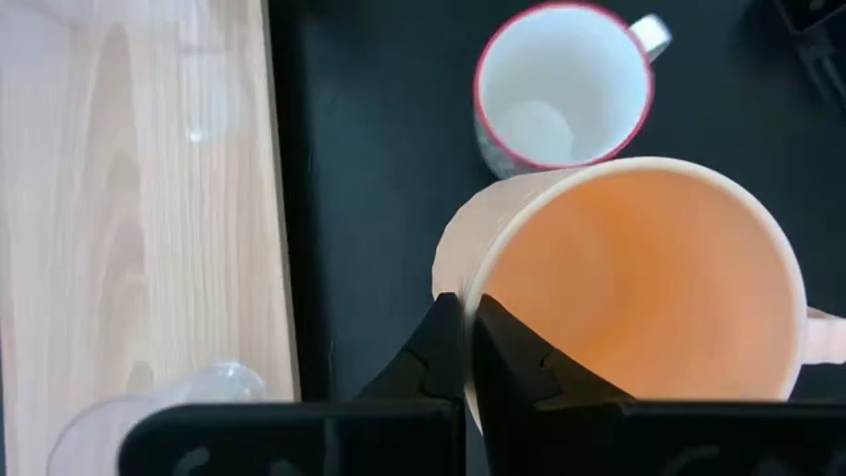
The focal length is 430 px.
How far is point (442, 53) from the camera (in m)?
0.319
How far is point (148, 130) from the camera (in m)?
0.289
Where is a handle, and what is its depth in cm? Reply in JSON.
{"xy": [653, 35], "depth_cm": 20.3}
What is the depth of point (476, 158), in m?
0.313
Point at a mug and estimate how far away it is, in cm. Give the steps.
Location: (562, 83)
Edge pixels: (474, 99), (650, 70)
Size in the image = √((650 − 474)² + (99 − 70)²) = 178 px
Real size ≈ 8.4 cm
Depth = focal length × real size / size in the image = 430 × 8.4 / 178 = 20.3 cm
